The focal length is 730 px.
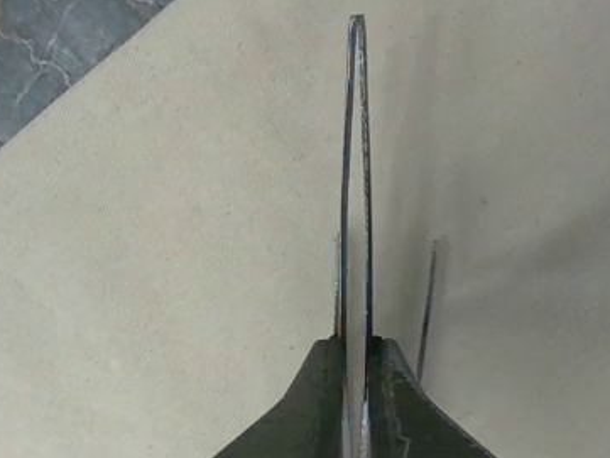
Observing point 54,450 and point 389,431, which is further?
point 54,450

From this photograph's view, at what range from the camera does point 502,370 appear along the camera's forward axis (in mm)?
155

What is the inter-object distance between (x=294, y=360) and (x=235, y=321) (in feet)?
0.052

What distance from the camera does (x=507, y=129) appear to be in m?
0.144

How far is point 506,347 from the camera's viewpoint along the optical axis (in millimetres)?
154

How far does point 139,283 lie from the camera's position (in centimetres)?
16.7

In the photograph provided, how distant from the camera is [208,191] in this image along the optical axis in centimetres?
15.9

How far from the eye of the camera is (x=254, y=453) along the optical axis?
0.282 feet

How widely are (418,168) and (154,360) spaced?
75 millimetres

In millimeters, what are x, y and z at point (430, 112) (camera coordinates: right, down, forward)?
(25, -23, 146)

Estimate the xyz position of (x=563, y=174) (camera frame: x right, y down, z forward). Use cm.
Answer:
(5.2, -1.1, 14.4)

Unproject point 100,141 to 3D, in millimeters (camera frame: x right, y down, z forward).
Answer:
(-43, -18, 161)

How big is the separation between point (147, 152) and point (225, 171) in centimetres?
1.7

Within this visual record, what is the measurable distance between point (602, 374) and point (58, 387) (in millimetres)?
125

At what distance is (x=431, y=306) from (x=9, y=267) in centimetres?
9.6

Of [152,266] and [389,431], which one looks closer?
[389,431]

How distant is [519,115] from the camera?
143 mm

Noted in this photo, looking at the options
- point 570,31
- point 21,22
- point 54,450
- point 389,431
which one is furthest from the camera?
point 54,450

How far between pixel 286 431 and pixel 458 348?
72mm

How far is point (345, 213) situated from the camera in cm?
15.4

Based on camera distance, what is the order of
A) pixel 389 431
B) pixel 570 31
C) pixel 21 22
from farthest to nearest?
pixel 21 22
pixel 570 31
pixel 389 431

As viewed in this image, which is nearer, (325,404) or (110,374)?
(325,404)

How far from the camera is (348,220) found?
155 mm
